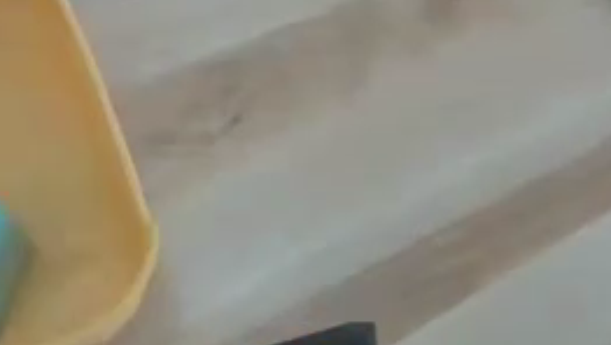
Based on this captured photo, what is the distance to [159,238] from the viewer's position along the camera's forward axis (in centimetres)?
27.7

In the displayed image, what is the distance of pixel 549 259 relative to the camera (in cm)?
28.8

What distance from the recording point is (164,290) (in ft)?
0.885

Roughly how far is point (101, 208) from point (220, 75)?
0.221 feet

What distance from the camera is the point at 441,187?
0.295 metres

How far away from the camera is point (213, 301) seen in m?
0.270

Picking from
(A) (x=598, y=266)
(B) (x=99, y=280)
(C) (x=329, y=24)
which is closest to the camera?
(B) (x=99, y=280)

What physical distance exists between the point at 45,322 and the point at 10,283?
0.017m

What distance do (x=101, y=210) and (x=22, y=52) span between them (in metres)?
0.066

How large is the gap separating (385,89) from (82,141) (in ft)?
0.374

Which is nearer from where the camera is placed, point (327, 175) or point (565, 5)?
point (327, 175)

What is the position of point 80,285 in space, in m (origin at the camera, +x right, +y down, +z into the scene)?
(-0.073, 0.038, 0.267)

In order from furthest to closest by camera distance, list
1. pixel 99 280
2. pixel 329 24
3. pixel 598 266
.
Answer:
pixel 329 24
pixel 598 266
pixel 99 280

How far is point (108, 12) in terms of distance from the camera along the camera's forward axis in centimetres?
30.7

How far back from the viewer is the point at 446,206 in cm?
29.2

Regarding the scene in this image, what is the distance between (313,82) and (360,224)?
61 mm

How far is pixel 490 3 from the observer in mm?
330

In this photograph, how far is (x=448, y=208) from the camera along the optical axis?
292mm

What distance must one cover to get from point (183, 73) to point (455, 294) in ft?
0.435

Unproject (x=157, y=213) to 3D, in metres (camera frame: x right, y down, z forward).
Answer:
(-0.051, 0.015, 0.280)

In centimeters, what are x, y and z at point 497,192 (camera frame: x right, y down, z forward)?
(7.7, 0.8, 29.7)

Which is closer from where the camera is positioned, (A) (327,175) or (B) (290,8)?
(A) (327,175)

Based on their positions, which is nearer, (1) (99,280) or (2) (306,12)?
(1) (99,280)
